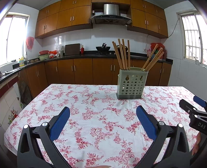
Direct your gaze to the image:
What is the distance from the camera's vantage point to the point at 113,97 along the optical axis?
37.9cm

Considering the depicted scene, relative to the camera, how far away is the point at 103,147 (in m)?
0.155

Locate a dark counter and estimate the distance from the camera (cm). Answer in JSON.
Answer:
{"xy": [77, 55], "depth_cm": 152.7}

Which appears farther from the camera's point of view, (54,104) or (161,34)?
(161,34)

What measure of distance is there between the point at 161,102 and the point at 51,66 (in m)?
1.843

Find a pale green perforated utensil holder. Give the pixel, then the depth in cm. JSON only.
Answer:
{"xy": [131, 84], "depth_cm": 34.0}

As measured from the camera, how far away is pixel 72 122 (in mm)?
227

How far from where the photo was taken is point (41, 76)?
4.348 ft

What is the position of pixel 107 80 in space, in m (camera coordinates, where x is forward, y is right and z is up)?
(1.565, 0.079, 0.075)

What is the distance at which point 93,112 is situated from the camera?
27.9cm

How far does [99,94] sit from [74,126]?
0.217 meters

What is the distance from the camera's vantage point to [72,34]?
1671 millimetres

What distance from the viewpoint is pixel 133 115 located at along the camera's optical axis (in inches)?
10.40

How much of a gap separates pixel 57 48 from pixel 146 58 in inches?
83.90

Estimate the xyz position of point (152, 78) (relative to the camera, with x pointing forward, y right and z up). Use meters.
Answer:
(1.544, 1.089, 0.126)

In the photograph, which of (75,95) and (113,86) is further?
(113,86)

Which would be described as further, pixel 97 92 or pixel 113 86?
pixel 113 86

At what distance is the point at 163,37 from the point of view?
142.7cm

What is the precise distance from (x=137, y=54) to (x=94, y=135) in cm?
213.5
